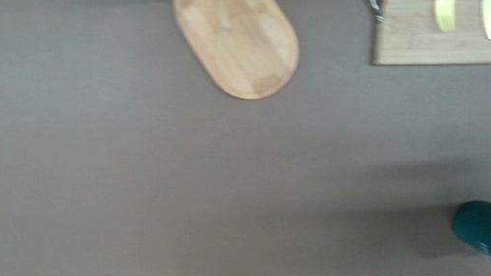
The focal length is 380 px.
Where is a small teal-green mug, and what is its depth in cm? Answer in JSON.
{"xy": [477, 222], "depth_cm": 58.4}
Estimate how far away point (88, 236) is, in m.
0.650
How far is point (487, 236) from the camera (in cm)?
55.9
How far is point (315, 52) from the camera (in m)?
0.579
